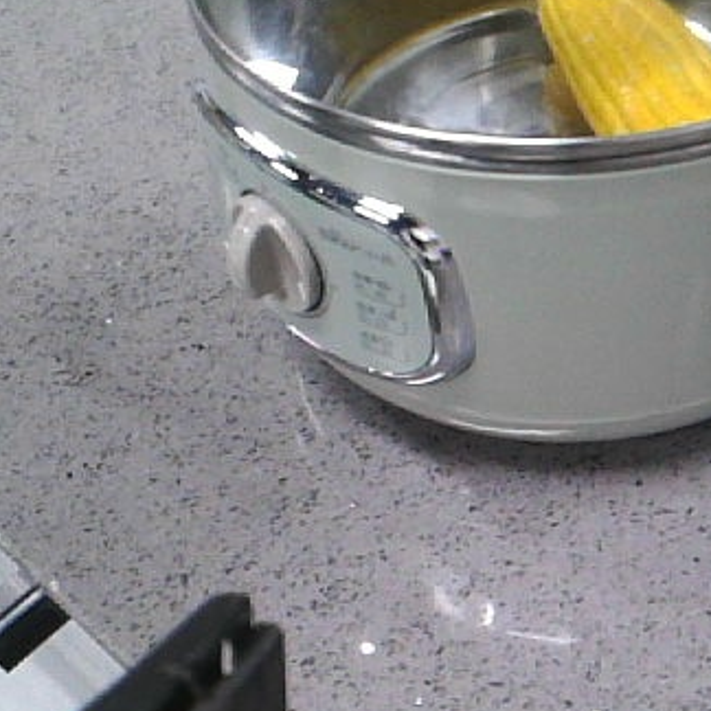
Say the corn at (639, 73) is blown leftward. Does it drift toward the edge or the middle of the image?
the middle
Trimming one side off the image so that the corn stays in, which side goes, the left or right?
left
